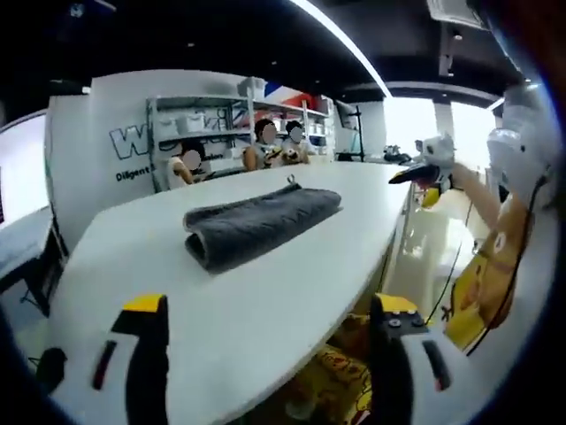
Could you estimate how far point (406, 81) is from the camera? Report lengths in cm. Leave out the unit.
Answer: 354
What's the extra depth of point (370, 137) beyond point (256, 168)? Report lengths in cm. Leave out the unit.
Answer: 347
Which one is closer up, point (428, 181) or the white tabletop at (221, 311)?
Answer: white tabletop at (221, 311)
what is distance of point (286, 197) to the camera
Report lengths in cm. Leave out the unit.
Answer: 48
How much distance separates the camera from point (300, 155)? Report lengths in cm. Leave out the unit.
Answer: 195
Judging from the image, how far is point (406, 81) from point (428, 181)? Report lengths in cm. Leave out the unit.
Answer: 616
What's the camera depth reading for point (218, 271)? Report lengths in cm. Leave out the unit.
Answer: 26
